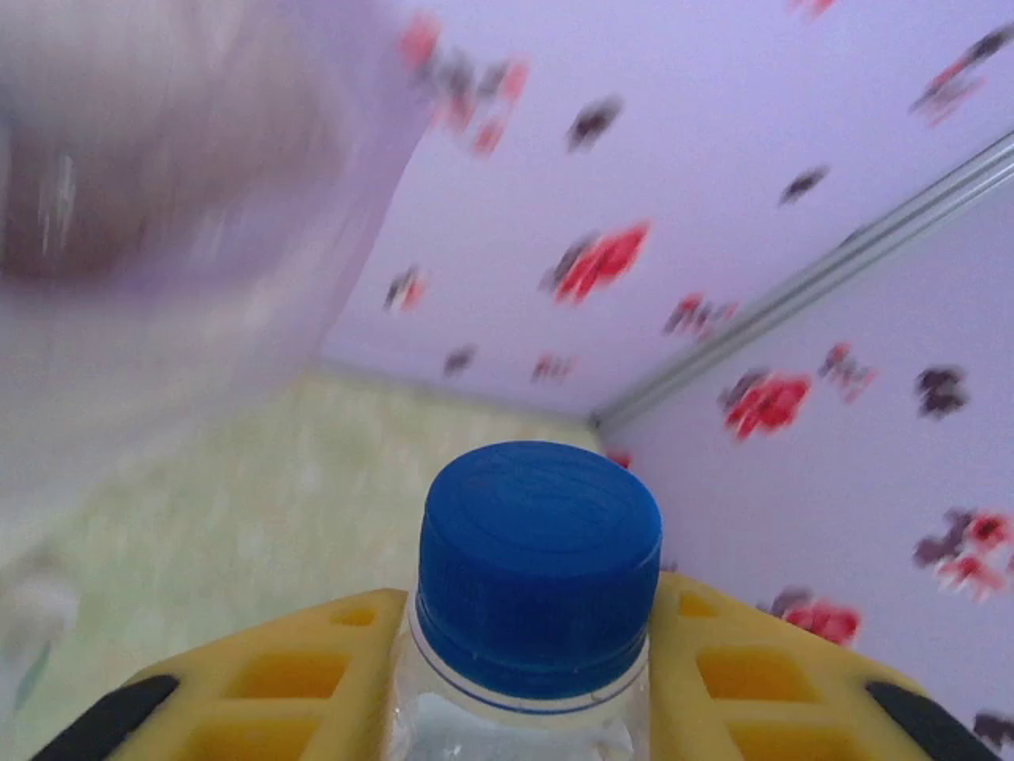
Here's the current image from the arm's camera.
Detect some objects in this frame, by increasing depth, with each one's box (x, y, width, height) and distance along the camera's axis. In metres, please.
translucent white plastic object: [387, 620, 263, 141]; 0.072 m
translucent white plastic object: [0, 0, 426, 563]; 0.342 m

